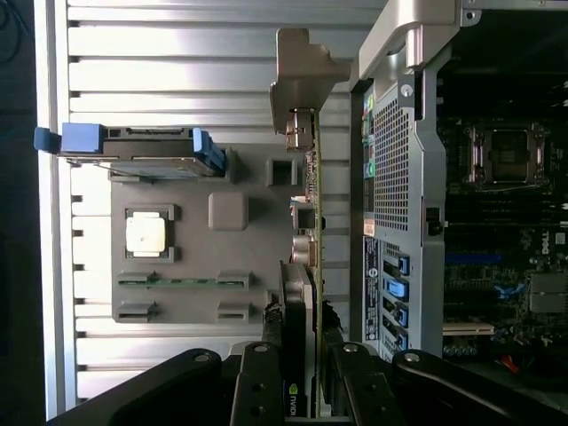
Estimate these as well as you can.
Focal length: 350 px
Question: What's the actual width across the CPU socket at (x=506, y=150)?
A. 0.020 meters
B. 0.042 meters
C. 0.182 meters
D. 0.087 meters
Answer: D. 0.087 meters

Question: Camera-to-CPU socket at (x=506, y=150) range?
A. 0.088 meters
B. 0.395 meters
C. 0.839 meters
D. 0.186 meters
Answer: B. 0.395 meters

